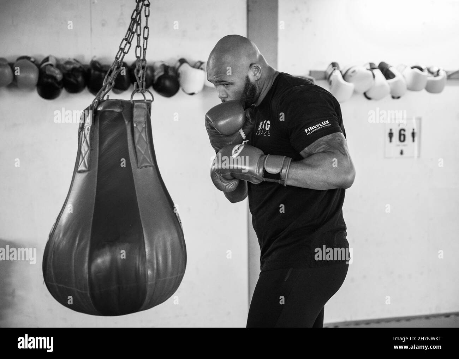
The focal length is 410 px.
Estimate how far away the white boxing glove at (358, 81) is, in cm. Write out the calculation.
Endpoints: (348, 67), (369, 89)
Actual size ≈ 19.0 cm
Size in the image = √((369 - 348)² + (89 - 67)²) = 30 px
Distance from the camera = focal length · actual size / size in the image = 410 · 19.0 / 30 = 259.7 cm
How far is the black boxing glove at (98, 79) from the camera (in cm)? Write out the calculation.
Endpoints: (100, 62), (89, 91)
Actual size ≈ 17.4 cm
Size in the image = √((100 - 89)² + (91 - 62)²) = 31 px
Distance from the camera = focal length · actual size / size in the image = 410 · 17.4 / 31 = 230.1 cm
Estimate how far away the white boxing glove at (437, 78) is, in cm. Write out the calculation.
Endpoints: (436, 67), (436, 93)
Actual size ≈ 17.9 cm
Size in the image = 93 - 67 = 26 px
Distance from the camera = focal length · actual size / size in the image = 410 · 17.9 / 26 = 282.3 cm
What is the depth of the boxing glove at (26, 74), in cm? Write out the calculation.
Endpoints: (26, 55), (26, 88)
Actual size ≈ 17.9 cm
Size in the image = 88 - 55 = 33 px
Distance from the camera = focal length · actual size / size in the image = 410 · 17.9 / 33 = 222.4 cm
